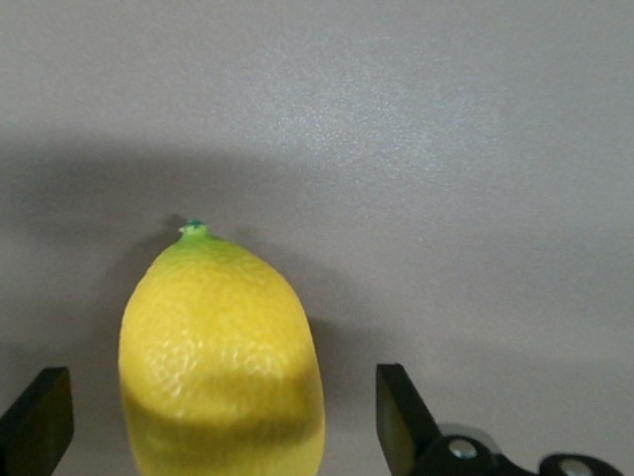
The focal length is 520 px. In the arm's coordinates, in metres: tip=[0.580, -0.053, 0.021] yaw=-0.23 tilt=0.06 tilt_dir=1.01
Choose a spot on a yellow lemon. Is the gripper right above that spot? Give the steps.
Yellow lemon: pixel (221, 377)
Where the gripper would land: (225, 373)
Offset right in the picture: about 0.001 m
Offset up in the picture: about 0.015 m
Picture right, in the arm's axes = (cos(yaw), sin(yaw)) = (cos(-0.23), sin(-0.23)) = (0.974, -0.228)
Picture up, in the arm's axes = (-sin(yaw), cos(yaw)) = (0.228, 0.974)
Move = offset right * picture right + offset up * picture up = 0.001 * (0.974, -0.228) + 0.015 * (0.228, 0.974) = (0.004, 0.014) m
Goal = tip + move = (0.580, -0.053) + (0.004, 0.014) = (0.584, -0.039) m
Length of the move = sqrt(0.004^2 + 0.014^2) = 0.015 m
Lined up (within 0.02 m)? 0.015 < 0.02, so yes
